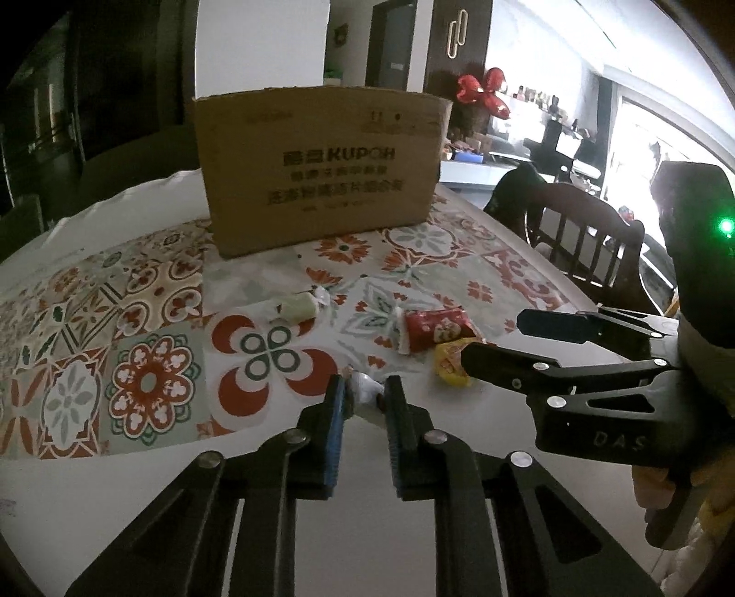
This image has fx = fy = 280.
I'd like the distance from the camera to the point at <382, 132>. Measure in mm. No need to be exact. 213 millimetres
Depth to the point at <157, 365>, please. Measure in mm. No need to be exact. 156 millimetres
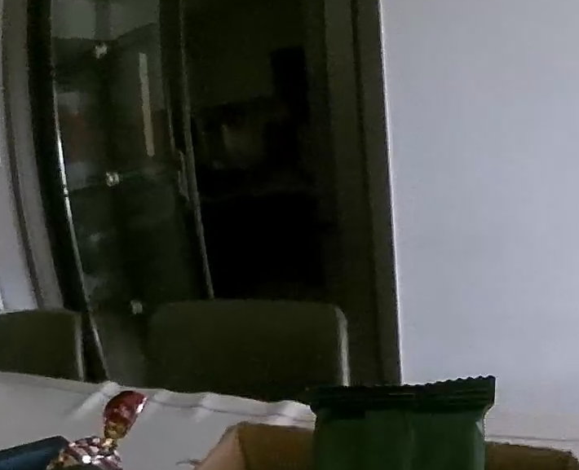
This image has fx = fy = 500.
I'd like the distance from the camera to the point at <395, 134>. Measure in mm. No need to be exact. 1276 millimetres
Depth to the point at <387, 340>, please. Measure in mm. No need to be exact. 1412 millimetres
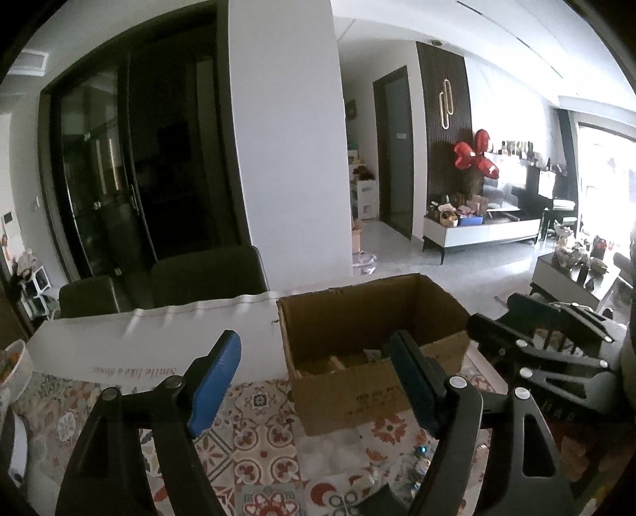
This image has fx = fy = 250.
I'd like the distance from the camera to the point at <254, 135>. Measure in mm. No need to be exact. 1102 millimetres
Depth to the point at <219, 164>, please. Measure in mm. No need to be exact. 1236 millimetres
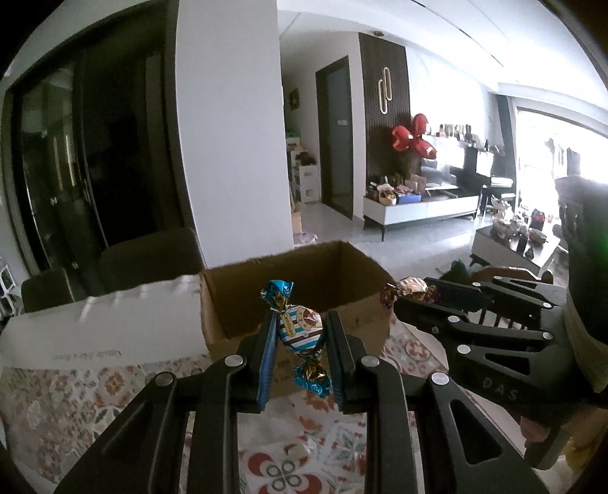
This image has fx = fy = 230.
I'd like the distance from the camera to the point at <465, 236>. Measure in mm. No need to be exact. 2414 millimetres
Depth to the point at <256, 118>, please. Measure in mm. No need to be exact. 1116 millimetres
